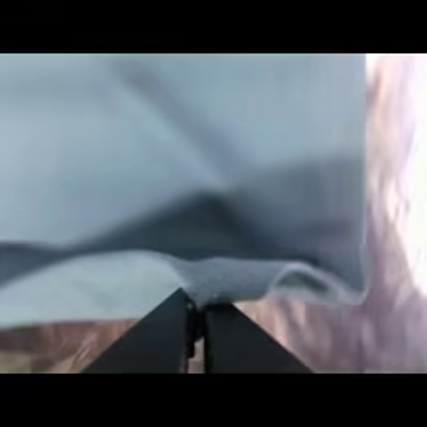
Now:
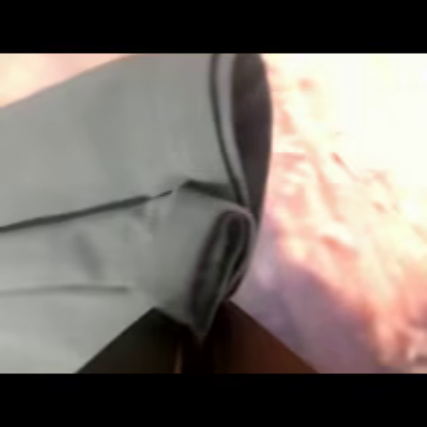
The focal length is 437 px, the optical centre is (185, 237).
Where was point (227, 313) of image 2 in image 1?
on the gripper
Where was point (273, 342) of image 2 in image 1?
on the gripper
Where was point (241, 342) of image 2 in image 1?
on the gripper
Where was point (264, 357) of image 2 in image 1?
on the gripper
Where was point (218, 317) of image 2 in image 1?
on the gripper
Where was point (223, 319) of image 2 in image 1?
on the gripper
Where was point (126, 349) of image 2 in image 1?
on the gripper
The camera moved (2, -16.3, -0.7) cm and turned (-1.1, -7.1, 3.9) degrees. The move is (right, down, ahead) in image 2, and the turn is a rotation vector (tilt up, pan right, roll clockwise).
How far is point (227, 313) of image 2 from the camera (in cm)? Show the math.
In image 1: it moves with the camera, so can't triangulate
Estimated depth ≈ 13.3 cm
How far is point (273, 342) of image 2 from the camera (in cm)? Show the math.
In image 1: it moves with the camera, so can't triangulate
Estimated depth ≈ 11.5 cm
